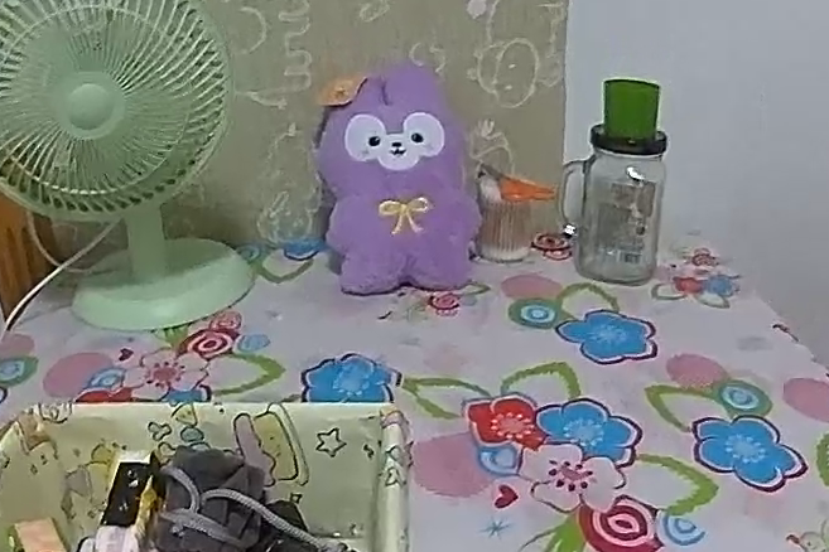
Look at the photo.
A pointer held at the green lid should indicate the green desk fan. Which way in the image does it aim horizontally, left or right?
Left
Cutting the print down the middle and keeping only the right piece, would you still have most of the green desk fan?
No
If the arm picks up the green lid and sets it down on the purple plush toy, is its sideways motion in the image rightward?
No
